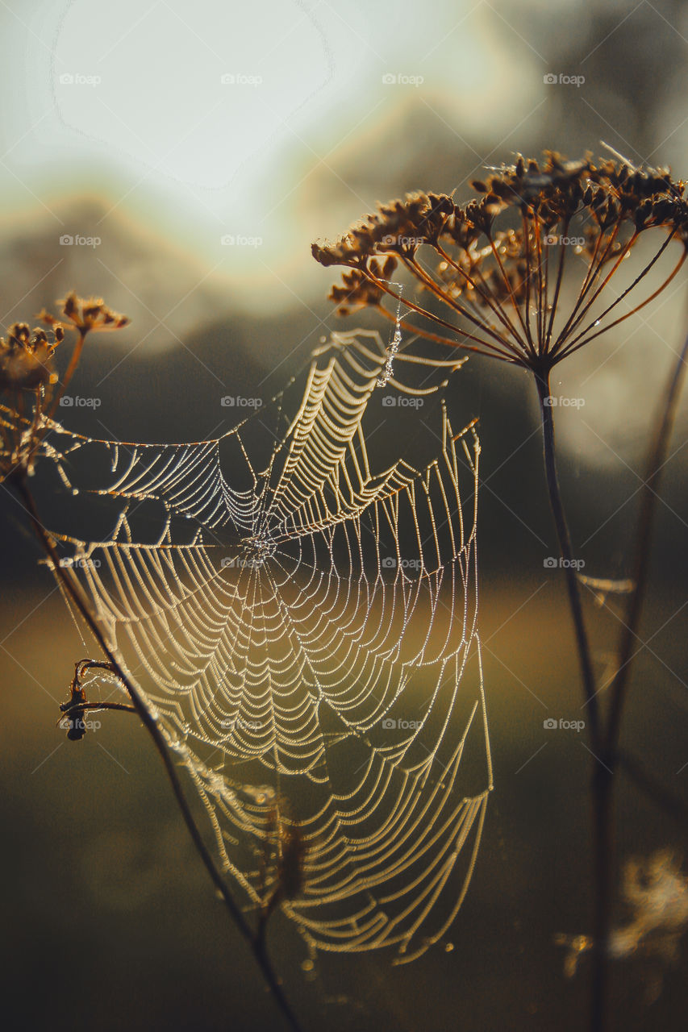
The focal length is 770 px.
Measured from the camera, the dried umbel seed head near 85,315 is 28.5cm away.
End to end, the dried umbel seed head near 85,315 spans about 3.2cm.
